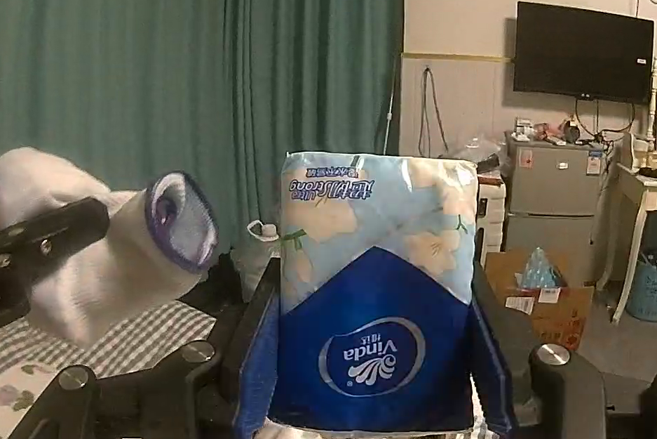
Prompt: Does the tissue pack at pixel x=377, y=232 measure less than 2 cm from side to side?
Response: no

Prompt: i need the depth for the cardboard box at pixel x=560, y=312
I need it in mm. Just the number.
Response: 1450

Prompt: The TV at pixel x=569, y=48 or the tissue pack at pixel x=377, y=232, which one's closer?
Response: tissue pack

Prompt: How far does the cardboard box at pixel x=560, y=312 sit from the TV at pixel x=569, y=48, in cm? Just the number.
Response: 121.3

